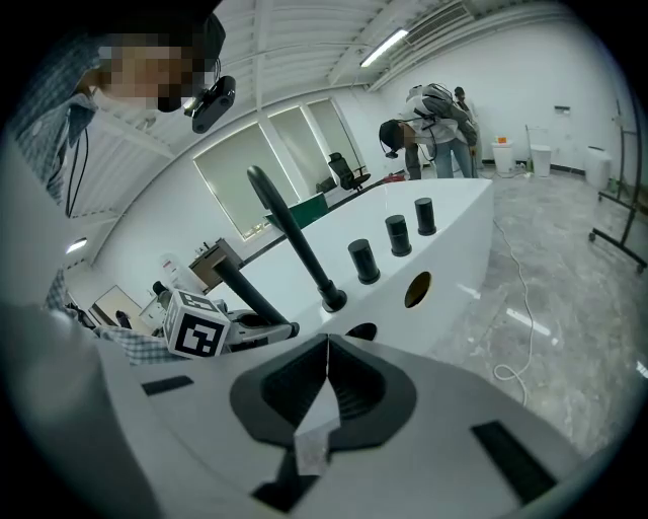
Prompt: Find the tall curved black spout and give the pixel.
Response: (294, 237)

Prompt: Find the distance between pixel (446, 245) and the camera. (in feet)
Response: 1.2ft or so.

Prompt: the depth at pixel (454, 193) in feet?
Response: About 1.6ft from the camera.

